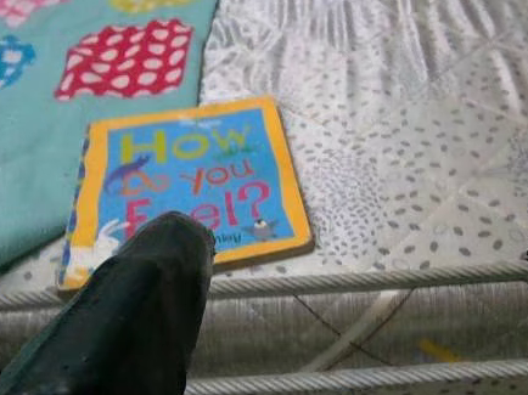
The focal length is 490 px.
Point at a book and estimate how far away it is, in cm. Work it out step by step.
Position in the image: (180, 190)
Opposite edges: (73, 207), (294, 172)
Size in the image = sqrt((294 - 73)^2 + (207 - 172)^2) = 224 px
Real size ≈ 17.2 cm
Depth = focal length * real size / size in the image = 490 * 17.2 / 224 = 37.6 cm
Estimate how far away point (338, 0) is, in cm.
60.4
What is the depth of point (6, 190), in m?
0.401
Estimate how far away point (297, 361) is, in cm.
33.9
